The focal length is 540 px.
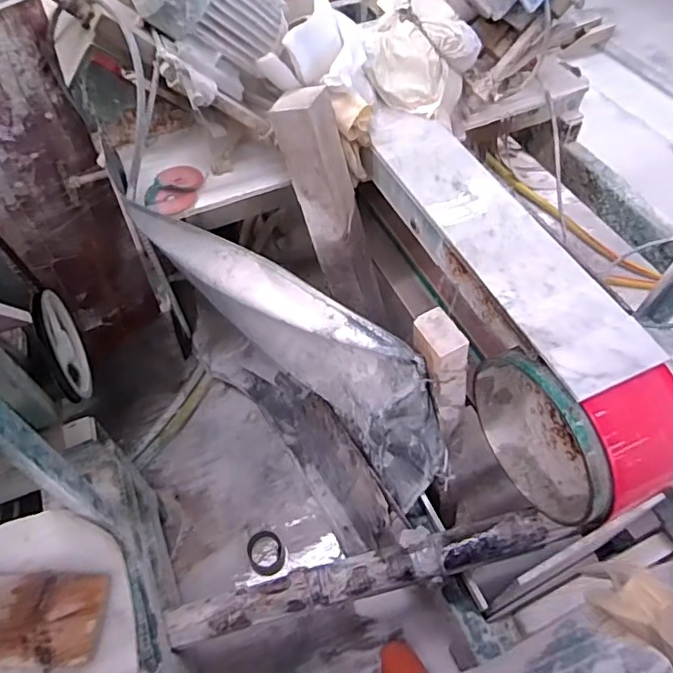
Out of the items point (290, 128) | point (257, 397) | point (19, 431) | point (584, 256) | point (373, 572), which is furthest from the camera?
point (584, 256)

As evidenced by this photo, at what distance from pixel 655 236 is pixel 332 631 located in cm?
114.7

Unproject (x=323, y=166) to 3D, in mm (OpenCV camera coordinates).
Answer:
(-23, -293, 915)

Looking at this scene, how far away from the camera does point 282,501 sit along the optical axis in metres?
1.34

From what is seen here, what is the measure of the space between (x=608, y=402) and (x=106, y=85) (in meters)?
0.99

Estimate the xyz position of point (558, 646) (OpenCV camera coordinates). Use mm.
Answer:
(460, 642, 1175)

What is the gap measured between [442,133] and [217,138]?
0.42 m

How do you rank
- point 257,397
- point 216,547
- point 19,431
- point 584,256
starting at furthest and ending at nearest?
point 584,256 → point 257,397 → point 216,547 → point 19,431

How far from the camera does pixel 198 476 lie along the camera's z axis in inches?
54.10

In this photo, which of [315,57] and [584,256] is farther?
[584,256]

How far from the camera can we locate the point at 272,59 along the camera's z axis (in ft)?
2.80

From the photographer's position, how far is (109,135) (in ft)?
3.37

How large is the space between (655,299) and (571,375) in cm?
62.2

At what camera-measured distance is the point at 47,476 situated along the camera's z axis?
670 millimetres

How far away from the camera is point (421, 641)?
1.18 metres

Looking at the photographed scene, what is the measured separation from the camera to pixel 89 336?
1.41m

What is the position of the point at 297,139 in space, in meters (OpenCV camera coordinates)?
(-0.064, -0.327, 0.878)

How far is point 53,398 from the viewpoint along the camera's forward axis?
0.94 m

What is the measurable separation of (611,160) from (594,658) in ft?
7.02

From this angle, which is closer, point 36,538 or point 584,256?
point 36,538

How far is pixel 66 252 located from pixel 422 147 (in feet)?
2.74

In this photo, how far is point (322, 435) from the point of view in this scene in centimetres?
130.9
